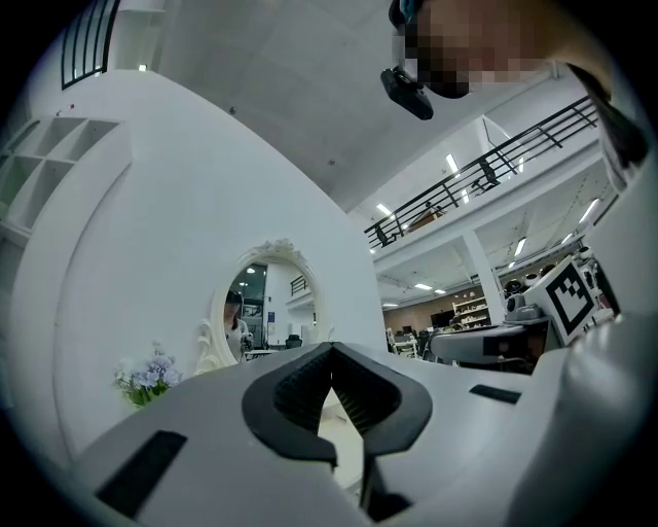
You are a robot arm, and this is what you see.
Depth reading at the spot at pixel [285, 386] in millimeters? 60
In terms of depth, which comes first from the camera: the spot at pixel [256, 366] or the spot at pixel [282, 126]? spot at pixel [256, 366]
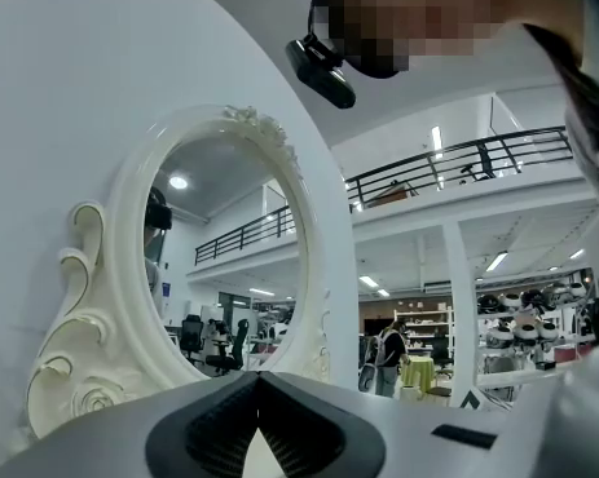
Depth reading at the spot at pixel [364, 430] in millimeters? 45
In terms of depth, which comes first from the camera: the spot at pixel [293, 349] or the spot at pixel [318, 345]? spot at pixel [293, 349]
